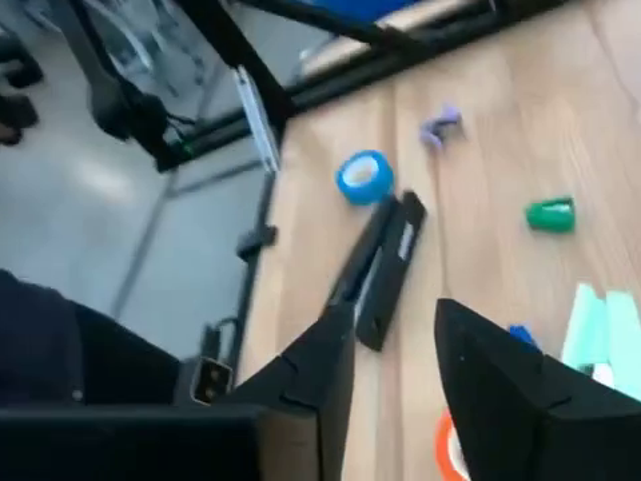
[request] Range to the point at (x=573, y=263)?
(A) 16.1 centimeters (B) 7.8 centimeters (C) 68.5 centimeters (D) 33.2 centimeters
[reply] (D) 33.2 centimeters
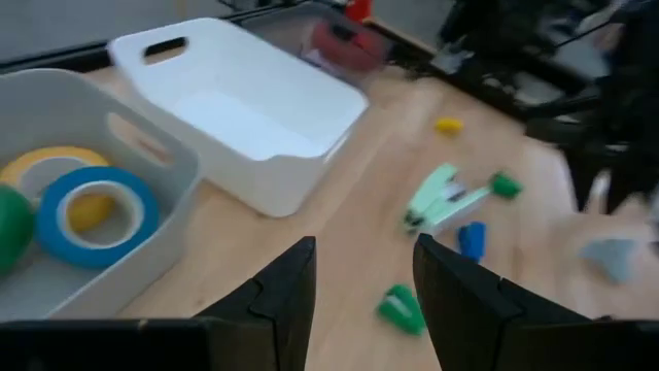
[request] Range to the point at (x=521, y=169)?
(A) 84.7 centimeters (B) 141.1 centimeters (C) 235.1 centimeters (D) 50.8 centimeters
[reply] (D) 50.8 centimeters
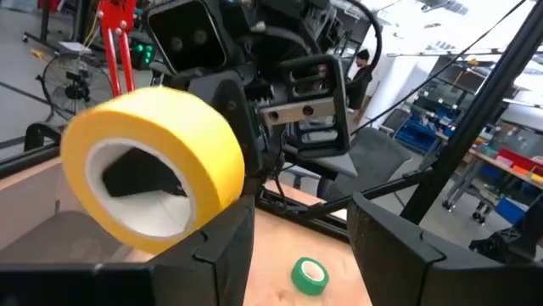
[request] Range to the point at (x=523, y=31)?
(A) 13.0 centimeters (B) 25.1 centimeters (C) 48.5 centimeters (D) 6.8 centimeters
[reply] (C) 48.5 centimeters
